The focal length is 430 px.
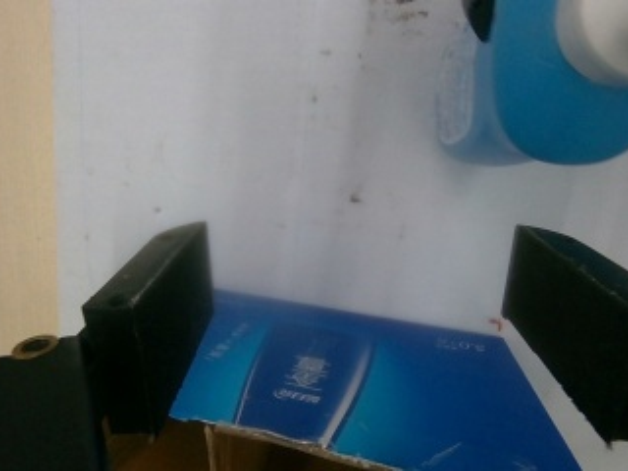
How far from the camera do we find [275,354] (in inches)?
9.35

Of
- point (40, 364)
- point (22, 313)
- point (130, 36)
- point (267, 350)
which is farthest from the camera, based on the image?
point (22, 313)

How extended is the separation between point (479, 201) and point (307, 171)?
122mm

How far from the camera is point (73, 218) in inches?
13.80

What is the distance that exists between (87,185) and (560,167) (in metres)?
0.351

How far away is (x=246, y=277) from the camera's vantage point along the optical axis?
1.090ft

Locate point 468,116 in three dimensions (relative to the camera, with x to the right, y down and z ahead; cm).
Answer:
(6.1, -4.7, 16.7)

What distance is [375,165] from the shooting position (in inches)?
11.80

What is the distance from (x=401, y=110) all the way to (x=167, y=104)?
0.172m

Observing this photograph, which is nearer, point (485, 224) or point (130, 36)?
point (485, 224)

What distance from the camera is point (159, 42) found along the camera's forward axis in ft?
1.022

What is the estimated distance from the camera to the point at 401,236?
0.305m

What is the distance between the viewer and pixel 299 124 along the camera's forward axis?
0.304 metres

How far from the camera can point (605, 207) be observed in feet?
0.915

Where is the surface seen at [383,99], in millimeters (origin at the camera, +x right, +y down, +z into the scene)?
(48, -93, 291)

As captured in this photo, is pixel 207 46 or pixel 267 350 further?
pixel 207 46

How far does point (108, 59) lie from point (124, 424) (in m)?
0.319

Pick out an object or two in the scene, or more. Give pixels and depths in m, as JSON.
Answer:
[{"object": "bottle", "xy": [568, 97], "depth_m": 0.108}]
